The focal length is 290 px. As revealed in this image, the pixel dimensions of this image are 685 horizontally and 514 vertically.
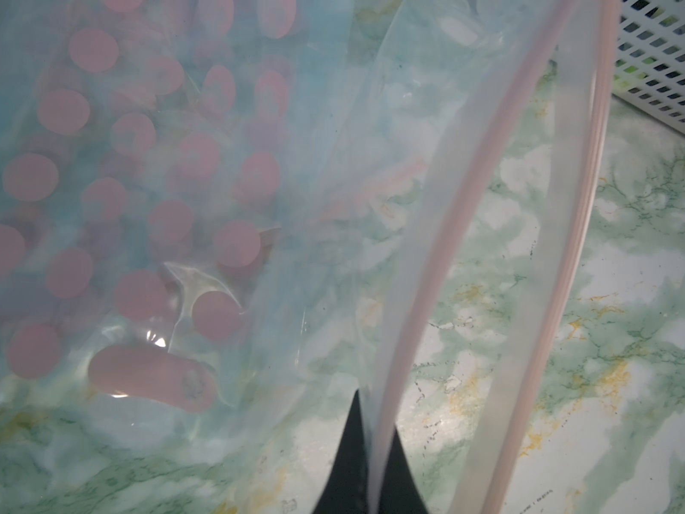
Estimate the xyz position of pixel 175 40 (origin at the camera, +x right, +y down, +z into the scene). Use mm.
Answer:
(-115, -140, 201)

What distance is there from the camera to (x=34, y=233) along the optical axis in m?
0.185

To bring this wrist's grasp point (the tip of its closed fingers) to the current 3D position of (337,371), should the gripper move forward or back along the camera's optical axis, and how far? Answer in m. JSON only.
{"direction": "forward", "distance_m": 0.096}

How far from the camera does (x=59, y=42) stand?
0.639ft

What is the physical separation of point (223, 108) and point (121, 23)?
0.085 metres

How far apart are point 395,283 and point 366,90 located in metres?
0.136

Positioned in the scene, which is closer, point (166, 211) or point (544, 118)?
point (166, 211)

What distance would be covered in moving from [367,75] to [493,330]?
0.659 feet

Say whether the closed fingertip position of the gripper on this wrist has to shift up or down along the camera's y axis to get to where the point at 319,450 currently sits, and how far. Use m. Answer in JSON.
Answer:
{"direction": "down", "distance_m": 0.068}

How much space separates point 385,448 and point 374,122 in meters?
0.195

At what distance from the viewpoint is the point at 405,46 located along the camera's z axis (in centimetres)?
21.6

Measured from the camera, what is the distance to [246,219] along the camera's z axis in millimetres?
195

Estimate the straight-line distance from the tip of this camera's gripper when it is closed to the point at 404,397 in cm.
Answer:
11.2

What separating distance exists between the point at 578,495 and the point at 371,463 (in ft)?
0.775

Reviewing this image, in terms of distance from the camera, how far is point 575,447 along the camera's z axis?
0.202 m

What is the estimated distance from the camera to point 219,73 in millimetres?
202

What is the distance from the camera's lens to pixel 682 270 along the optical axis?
8.78 inches

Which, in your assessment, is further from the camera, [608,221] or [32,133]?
[608,221]

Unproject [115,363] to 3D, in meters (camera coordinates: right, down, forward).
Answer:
(-0.132, 0.058, 0.183)

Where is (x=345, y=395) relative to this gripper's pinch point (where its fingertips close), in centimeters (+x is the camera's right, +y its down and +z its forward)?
(-0.5, 3.9, 9.5)

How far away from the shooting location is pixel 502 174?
0.706 feet

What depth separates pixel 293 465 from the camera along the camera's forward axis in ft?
0.611

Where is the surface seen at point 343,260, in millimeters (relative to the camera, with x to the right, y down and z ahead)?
(2, 2, 199)

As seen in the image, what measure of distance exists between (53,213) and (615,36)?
0.400 meters
